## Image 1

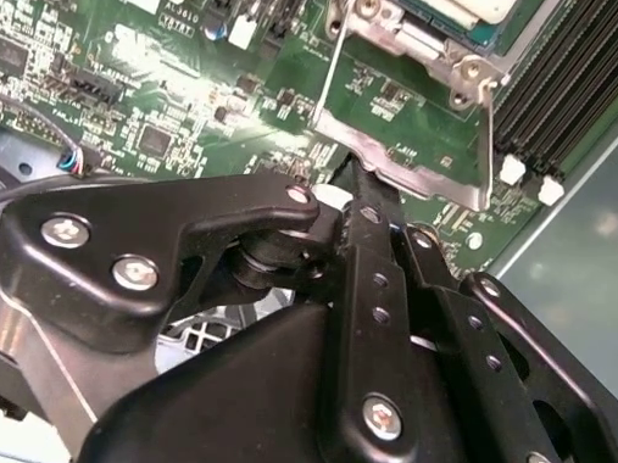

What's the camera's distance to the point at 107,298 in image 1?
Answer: 6.6 centimeters
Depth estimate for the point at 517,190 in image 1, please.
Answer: 20.8 centimeters
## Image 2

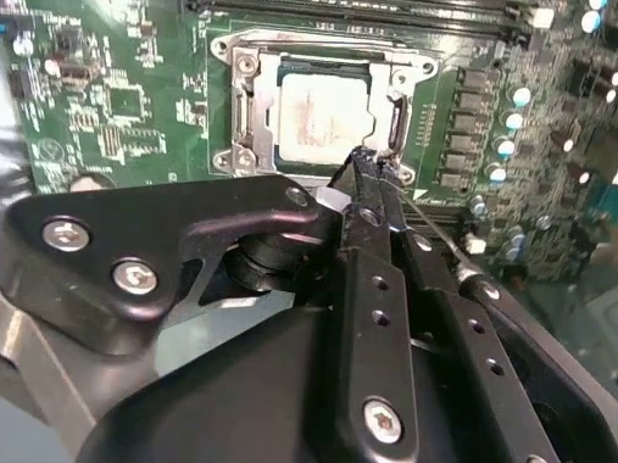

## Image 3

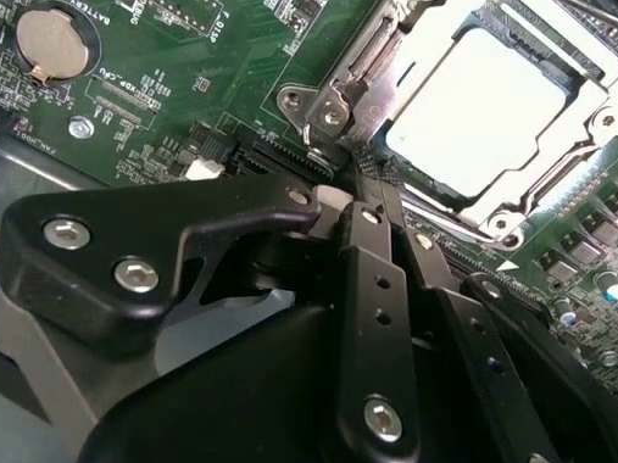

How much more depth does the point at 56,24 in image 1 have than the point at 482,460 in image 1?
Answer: 10.5 centimeters
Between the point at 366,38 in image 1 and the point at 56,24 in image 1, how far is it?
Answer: 11.2 centimeters
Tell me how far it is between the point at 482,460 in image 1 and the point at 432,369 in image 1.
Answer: 1.9 centimeters
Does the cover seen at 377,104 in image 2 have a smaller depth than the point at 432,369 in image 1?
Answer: no
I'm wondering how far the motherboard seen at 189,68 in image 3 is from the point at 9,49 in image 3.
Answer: 5.4 centimeters
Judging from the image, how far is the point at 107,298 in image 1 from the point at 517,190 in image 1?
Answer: 18.8 centimeters
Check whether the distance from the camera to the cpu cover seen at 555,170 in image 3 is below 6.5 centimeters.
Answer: no
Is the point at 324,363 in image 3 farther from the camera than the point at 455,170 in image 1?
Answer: no
